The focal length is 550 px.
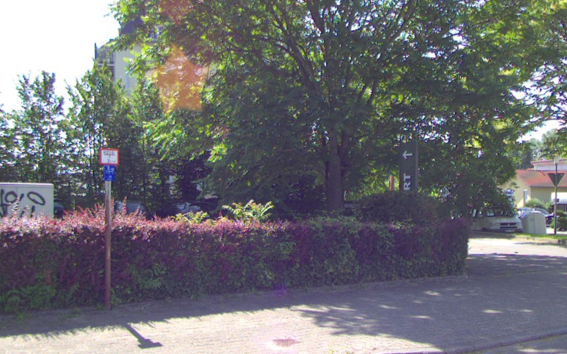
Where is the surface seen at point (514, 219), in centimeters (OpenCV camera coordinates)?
(1221, 218, 3000)

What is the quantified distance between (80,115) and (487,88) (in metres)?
21.1

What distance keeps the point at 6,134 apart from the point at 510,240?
2524 cm

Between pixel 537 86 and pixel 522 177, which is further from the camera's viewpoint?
pixel 522 177

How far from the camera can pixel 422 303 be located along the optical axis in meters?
8.51

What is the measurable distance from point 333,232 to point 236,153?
6.75 m

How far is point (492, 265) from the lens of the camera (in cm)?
1301

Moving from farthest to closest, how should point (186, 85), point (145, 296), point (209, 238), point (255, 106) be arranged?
point (186, 85) → point (255, 106) → point (209, 238) → point (145, 296)

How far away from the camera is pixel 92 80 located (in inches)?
1143

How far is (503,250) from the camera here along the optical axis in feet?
59.5

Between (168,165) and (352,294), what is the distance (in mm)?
20619

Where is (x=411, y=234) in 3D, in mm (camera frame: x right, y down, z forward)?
(2486, 1082, 10875)

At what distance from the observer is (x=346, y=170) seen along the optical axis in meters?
15.1

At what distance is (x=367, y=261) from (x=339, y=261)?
75 cm

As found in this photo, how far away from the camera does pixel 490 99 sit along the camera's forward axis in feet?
42.2

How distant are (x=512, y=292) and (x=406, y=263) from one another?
192cm

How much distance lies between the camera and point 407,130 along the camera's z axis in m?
16.1

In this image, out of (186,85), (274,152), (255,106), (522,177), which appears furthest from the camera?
(522,177)

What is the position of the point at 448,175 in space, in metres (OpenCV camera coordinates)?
(8.56, -0.05, 29.29)

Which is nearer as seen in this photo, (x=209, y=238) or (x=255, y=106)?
(x=209, y=238)

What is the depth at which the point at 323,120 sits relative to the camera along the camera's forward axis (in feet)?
42.3

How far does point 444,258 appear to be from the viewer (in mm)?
11432

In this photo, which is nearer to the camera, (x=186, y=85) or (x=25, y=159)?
(x=186, y=85)
